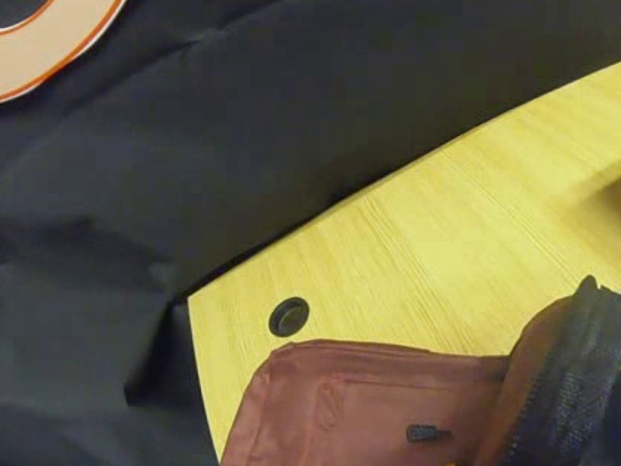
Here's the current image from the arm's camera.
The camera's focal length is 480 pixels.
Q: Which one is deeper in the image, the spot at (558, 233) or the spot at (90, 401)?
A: The spot at (90, 401).
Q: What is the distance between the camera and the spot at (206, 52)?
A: About 16.6 in.
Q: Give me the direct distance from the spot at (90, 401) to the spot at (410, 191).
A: About 20.9 in.
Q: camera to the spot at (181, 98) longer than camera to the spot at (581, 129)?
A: No.
